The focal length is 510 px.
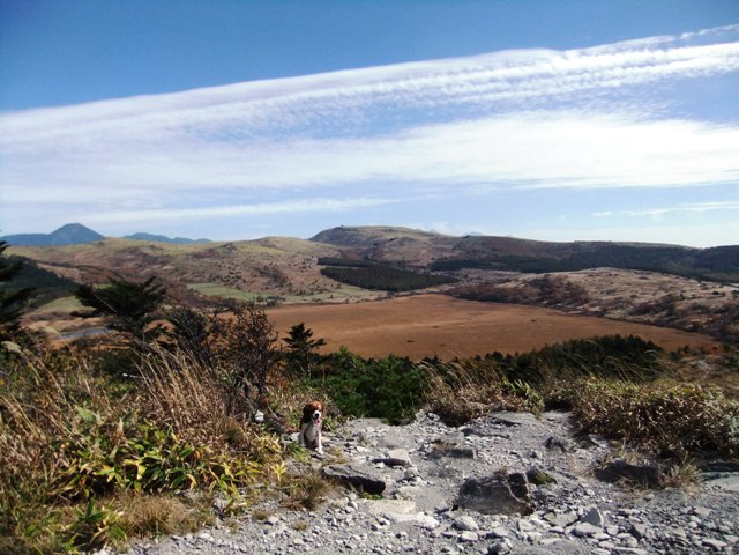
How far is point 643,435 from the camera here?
606cm

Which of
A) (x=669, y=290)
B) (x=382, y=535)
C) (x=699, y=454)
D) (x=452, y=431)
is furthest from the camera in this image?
(x=669, y=290)

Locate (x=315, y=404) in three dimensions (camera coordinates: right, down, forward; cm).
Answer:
(-63, 149, 598)

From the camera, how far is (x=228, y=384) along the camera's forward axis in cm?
631

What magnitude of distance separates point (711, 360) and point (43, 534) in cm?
1522

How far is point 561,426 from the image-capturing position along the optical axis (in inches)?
278

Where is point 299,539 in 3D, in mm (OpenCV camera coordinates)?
(-563, 2109, 4105)

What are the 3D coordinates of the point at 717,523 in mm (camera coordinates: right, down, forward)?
(2834, 1997, 4145)

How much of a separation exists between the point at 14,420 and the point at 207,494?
7.52 feet

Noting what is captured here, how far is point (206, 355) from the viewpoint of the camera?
6.85 m

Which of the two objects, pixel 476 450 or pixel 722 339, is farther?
pixel 722 339

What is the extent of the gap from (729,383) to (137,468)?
328 inches

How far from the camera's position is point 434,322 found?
59.2 meters

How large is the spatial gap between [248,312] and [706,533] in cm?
576

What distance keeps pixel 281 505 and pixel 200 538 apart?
32.1 inches

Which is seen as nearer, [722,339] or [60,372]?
[60,372]

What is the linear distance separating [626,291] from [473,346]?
30481 mm

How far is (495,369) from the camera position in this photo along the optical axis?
31.9 ft

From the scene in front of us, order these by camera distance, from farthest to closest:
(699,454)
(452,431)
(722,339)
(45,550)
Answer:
(722,339) → (452,431) → (699,454) → (45,550)

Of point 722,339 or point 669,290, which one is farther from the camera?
point 669,290

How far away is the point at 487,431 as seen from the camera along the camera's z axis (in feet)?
23.0

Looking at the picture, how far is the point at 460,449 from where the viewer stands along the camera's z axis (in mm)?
6191

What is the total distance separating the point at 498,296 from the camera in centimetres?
7725
